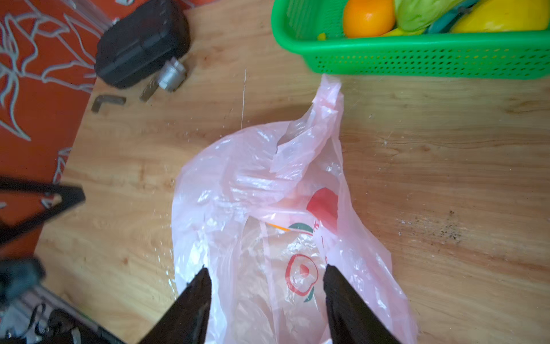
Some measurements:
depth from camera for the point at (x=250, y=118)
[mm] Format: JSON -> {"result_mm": 369}
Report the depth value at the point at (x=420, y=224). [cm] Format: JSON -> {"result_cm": 23.9}
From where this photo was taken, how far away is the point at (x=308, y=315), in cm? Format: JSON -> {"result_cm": 24.6}
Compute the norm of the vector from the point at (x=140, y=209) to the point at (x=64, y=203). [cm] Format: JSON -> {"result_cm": 24.5}
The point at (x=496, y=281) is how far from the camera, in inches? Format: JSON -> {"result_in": 8.1}
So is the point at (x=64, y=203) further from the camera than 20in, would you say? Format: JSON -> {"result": false}
